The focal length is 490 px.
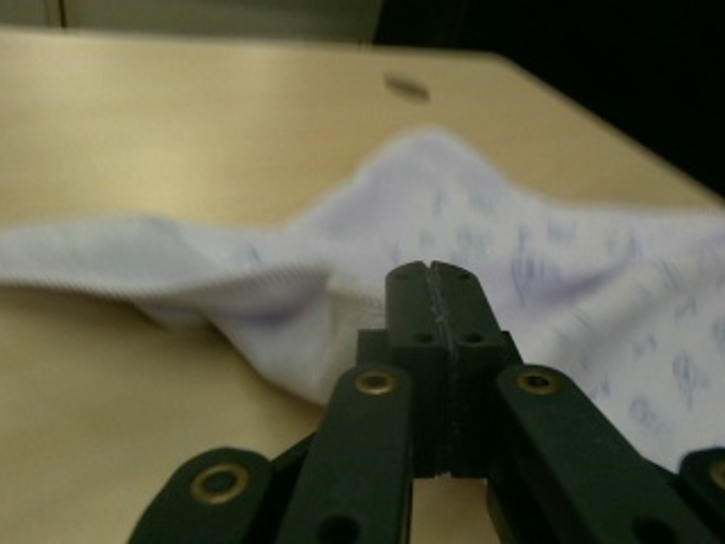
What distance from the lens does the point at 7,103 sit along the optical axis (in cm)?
29.2

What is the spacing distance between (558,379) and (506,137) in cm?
41.0

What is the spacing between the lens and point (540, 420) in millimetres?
61

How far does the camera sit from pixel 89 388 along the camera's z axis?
18.0 cm

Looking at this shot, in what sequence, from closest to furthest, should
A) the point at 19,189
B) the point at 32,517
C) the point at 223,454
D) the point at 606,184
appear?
the point at 223,454 → the point at 32,517 → the point at 19,189 → the point at 606,184

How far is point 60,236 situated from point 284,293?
103mm

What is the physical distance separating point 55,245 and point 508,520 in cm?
20.7

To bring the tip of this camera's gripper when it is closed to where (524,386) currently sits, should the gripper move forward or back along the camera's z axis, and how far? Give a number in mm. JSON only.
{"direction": "back", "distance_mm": 44}

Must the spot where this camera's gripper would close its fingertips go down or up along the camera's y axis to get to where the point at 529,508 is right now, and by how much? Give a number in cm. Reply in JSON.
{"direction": "down", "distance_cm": 2.4}

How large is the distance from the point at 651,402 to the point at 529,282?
81 mm

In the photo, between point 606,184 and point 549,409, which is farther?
point 606,184

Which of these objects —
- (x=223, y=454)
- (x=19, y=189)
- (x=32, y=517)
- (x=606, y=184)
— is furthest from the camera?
(x=606, y=184)

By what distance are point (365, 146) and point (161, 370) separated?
9.01 inches

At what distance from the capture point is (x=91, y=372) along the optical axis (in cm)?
18.4

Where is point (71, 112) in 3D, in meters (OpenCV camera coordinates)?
(-0.174, -0.096, 0.299)

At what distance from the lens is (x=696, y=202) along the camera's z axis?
0.458 metres

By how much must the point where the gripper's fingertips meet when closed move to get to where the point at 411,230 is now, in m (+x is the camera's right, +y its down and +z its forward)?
(0.013, -0.031, 0.158)

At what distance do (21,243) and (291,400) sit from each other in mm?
128

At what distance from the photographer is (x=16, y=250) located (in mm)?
204

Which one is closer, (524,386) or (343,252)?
(524,386)

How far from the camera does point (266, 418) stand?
191mm

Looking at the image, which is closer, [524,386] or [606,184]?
[524,386]

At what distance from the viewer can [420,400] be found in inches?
3.11

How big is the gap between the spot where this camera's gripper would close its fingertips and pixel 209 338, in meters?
0.126

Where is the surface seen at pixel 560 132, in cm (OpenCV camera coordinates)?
(20.1, -14.1, 48.9)

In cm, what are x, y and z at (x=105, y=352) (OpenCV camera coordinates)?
(-9.9, 3.1, 19.2)

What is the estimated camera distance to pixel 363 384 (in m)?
0.073
